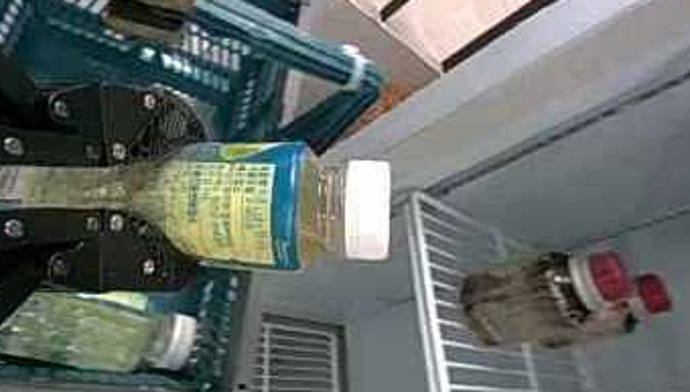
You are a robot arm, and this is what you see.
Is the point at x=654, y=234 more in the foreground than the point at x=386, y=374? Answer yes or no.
Yes
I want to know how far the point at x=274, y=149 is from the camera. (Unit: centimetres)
Estimated at 18.1 centimeters.
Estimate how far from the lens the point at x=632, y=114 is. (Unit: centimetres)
That's 35.3 centimeters.
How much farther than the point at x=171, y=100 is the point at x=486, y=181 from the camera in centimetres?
I'd say 25.8 centimeters.
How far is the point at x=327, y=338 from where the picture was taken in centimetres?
Its depth is about 88.9 centimeters.
